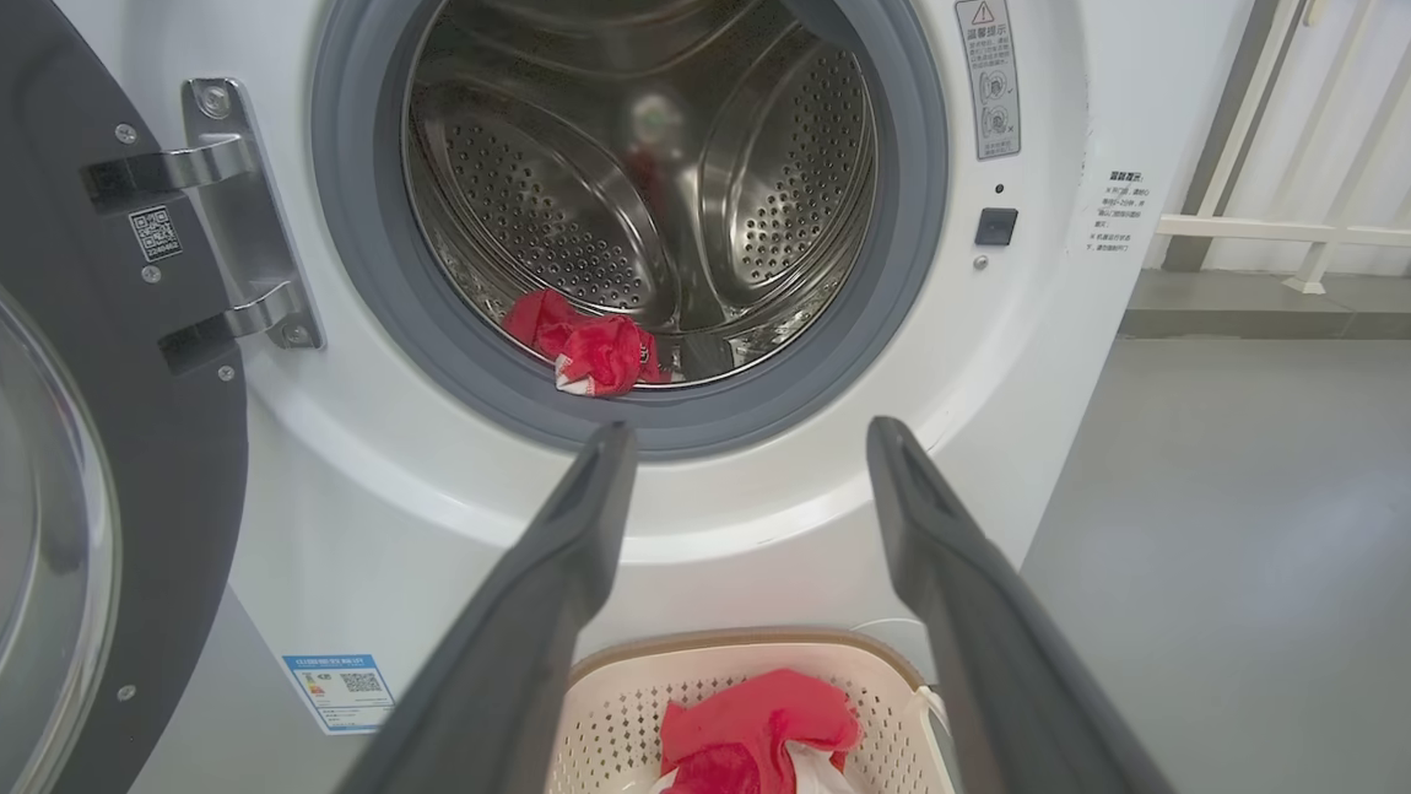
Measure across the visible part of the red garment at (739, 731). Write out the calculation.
True size ~ 15.8 cm
Endpoints: (660, 731), (859, 731)
Size in the image = 859 - 660 = 199 px
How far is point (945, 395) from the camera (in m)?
0.421
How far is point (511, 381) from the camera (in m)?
0.398
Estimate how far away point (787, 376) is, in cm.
42.3
